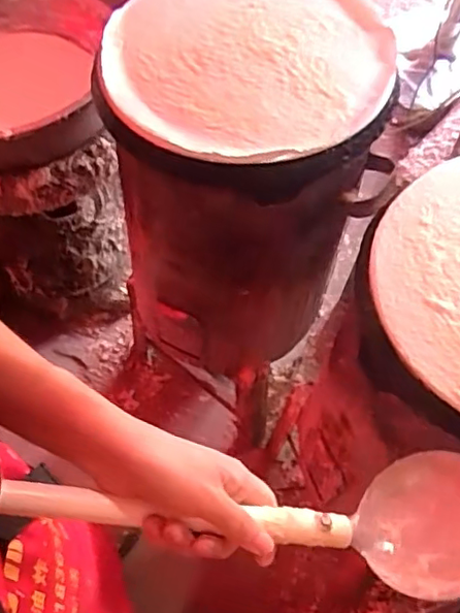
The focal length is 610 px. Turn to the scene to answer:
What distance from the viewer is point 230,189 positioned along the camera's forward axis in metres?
0.791

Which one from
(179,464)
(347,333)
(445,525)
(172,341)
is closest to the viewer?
(179,464)

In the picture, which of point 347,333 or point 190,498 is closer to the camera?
point 190,498

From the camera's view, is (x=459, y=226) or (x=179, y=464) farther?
(x=459, y=226)

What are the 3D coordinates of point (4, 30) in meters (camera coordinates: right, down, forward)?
(-0.453, -0.539, 1.284)

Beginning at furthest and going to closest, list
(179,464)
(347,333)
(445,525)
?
(347,333)
(445,525)
(179,464)

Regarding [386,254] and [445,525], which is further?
[386,254]

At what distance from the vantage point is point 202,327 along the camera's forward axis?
3.387 ft

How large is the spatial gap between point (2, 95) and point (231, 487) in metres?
1.089

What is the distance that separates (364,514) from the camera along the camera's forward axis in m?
0.418

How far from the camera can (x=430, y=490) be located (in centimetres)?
41.2

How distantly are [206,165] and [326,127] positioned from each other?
150mm

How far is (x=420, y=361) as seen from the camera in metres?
0.619

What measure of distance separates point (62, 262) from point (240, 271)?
624mm

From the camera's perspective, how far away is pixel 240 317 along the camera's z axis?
995 mm

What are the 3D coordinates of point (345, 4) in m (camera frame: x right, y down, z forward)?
(0.148, -0.393, 0.914)

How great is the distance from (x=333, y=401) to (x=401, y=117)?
1.332m

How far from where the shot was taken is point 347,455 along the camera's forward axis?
0.837m

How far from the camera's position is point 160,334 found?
3.700 feet

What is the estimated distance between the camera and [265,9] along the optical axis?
0.912 metres

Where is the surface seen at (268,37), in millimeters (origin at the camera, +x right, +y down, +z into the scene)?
(46, -344, 879)

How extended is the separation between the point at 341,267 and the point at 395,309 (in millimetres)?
1067

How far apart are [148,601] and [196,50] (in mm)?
1080
